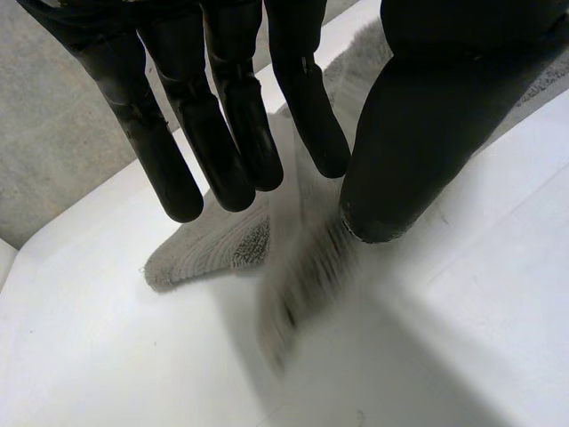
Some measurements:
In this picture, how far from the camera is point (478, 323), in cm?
14.8
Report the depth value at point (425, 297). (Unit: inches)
6.6
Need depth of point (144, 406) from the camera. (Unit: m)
0.199
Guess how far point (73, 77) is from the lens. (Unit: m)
0.522
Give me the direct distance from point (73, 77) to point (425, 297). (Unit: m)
0.581
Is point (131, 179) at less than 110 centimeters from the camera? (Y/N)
Y
